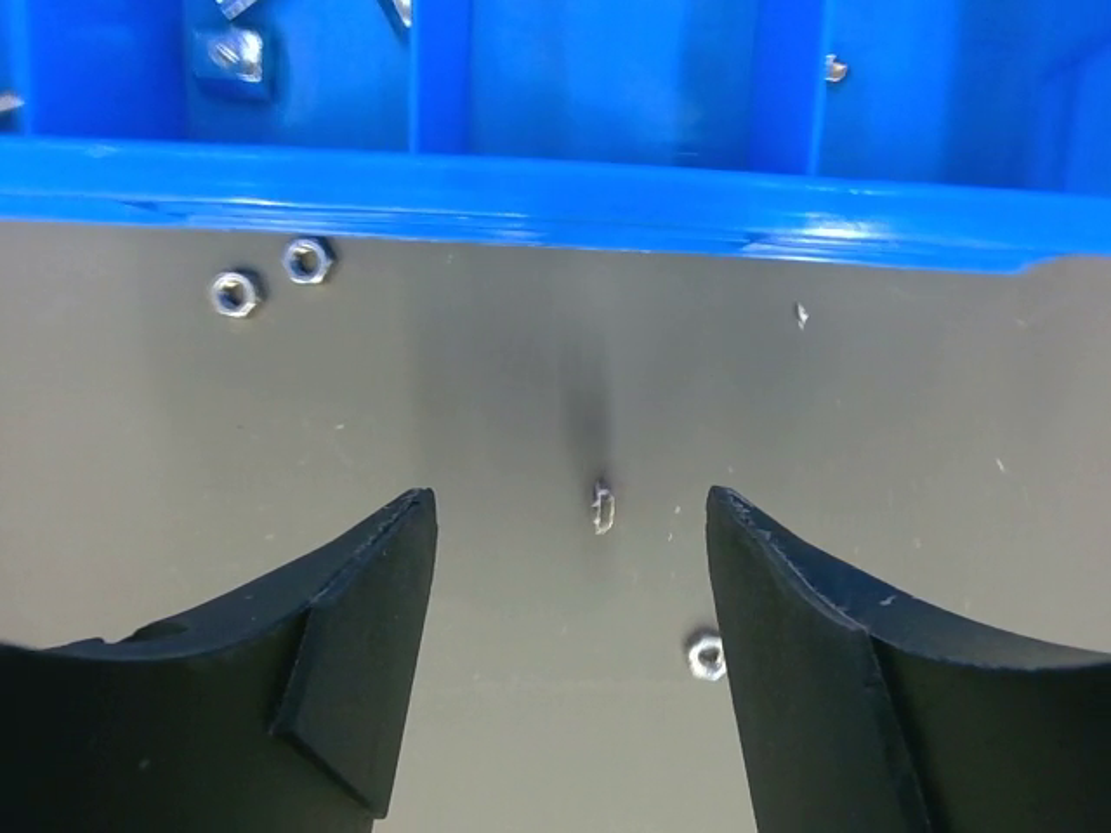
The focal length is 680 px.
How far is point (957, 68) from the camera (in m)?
0.19
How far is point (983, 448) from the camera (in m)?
0.21
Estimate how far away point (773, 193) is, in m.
0.12
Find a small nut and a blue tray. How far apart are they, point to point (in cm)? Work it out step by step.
Small nut: pixel (309, 259), depth ≈ 20.2 cm
Blue tray: pixel (662, 125), depth ≈ 19.1 cm
Offset across the image ≈ 11.0 cm
Depth offset = 20.2 − 19.1 = 1.1 cm
Straight-line distance = √(offset across the image² + depth offset²) = √(11.0² + 1.1²) = 11.1 cm
